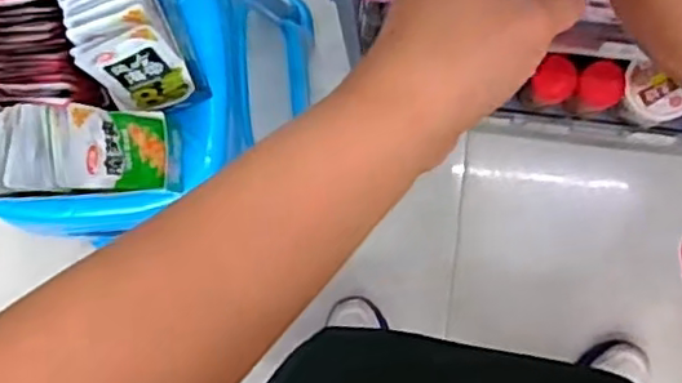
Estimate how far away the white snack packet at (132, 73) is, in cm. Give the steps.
Edge pixels: (71, 51), (195, 89)
Actual size ≈ 11.2 cm
Apparent size = √((195 − 71)² + (89 − 51)²) = 130 px
Focal length ≈ 790 px
Depth = focal length × actual size ÷ apparent size = 790 × 11.2 ÷ 130 = 68.1 cm
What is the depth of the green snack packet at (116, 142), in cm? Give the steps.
Edge pixels: (50, 147), (169, 147)
Actual size ≈ 10.3 cm
Apparent size = 169 − 50 = 119 px
Depth = focal length × actual size ÷ apparent size = 790 × 10.3 ÷ 119 = 68.4 cm
